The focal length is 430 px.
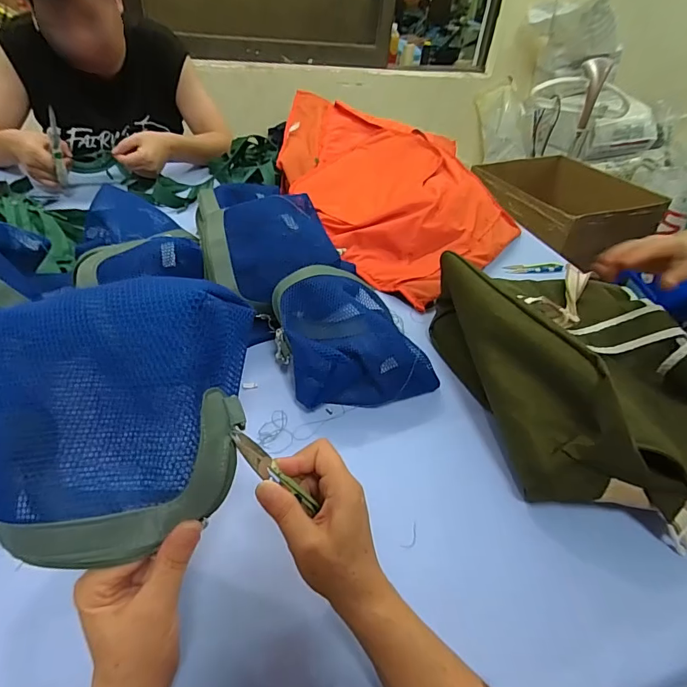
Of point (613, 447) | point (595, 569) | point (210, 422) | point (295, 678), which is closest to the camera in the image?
point (210, 422)

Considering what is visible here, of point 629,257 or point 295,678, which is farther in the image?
point 629,257

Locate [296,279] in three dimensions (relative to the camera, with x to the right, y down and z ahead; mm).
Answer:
(-59, -80, 533)

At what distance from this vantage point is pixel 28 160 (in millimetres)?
839

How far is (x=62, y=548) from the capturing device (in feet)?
0.847

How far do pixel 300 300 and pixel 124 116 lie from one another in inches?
37.18

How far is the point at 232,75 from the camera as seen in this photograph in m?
1.907

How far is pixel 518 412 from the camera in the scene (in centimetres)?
45.2

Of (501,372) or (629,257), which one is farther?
(629,257)

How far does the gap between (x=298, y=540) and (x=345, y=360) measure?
235 mm

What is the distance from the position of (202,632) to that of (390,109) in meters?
2.247

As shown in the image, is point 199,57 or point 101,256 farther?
point 199,57

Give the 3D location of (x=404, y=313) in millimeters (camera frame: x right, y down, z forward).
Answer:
(98, -49, 695)

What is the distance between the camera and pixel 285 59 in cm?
192.8

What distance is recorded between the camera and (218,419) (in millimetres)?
281

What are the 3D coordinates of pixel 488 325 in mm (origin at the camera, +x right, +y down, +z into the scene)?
(166, -21, 491)

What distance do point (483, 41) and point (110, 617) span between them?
8.932 feet

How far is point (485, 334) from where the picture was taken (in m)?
0.494

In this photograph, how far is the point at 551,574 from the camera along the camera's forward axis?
430mm

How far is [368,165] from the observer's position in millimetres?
917

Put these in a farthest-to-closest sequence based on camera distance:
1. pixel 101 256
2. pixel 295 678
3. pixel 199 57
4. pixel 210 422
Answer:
pixel 199 57 → pixel 101 256 → pixel 295 678 → pixel 210 422

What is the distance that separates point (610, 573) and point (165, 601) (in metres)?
0.411

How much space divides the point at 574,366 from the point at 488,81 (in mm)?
2349
